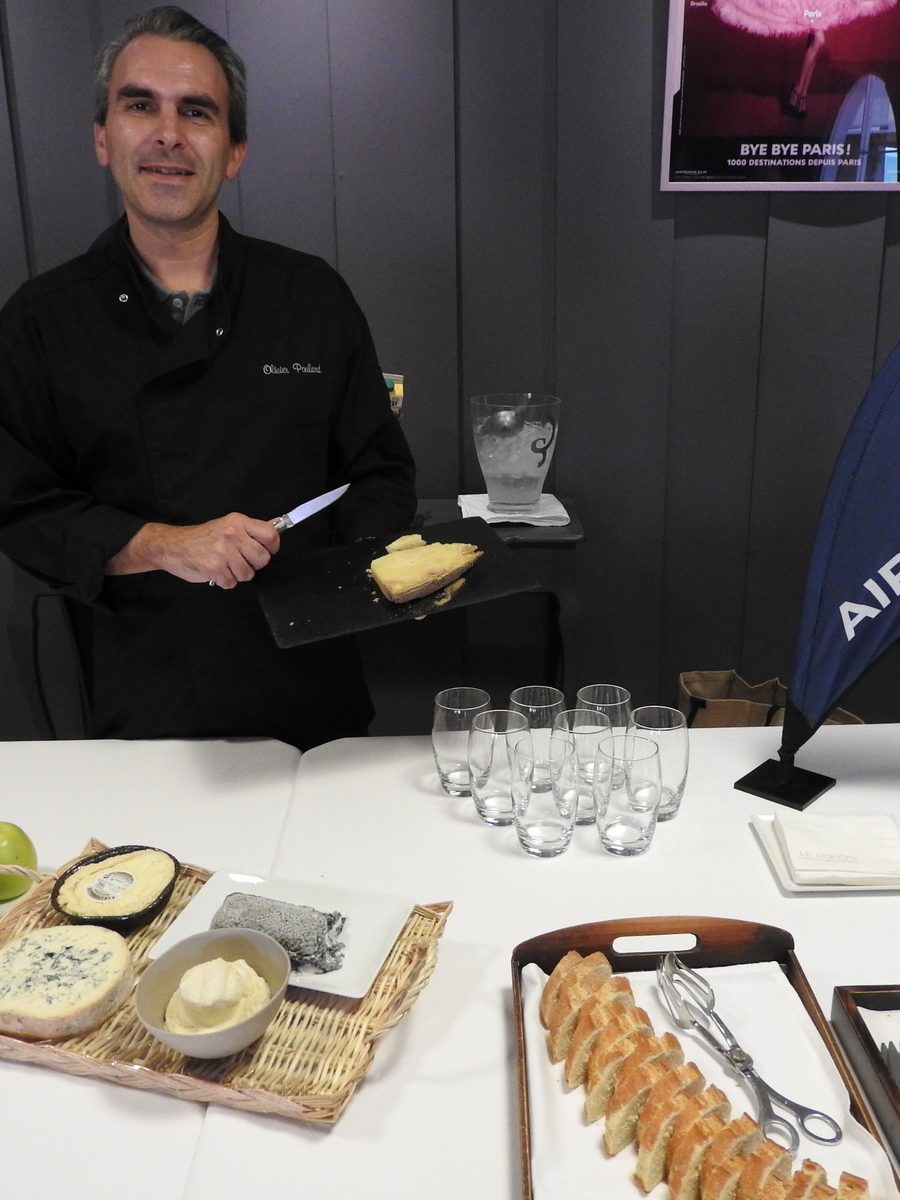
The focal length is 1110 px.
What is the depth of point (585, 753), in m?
1.208
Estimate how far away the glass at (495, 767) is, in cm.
127.3
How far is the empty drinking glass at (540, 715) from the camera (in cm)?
131.7
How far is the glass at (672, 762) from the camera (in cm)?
127.7
